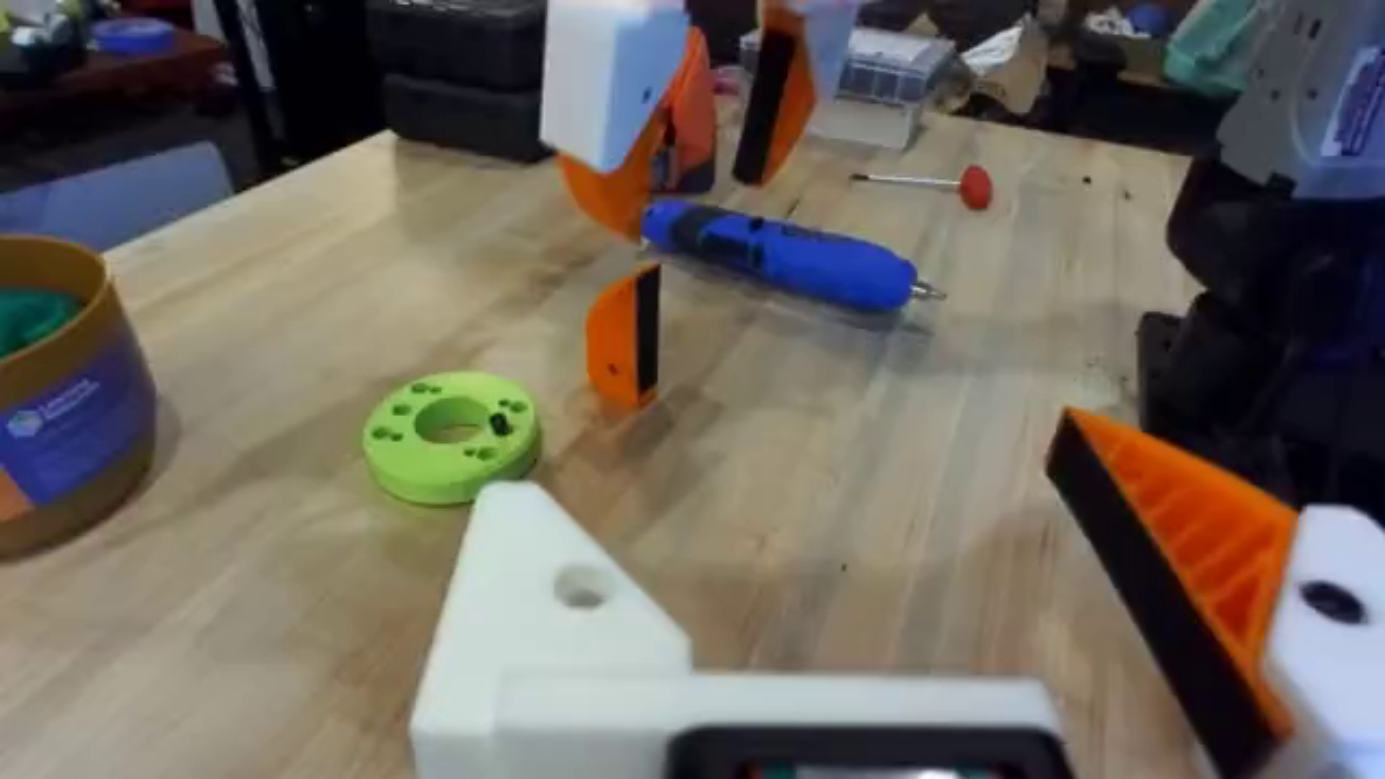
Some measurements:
- Does the lime-green disc have a width larger than 8.2 in?
- No.
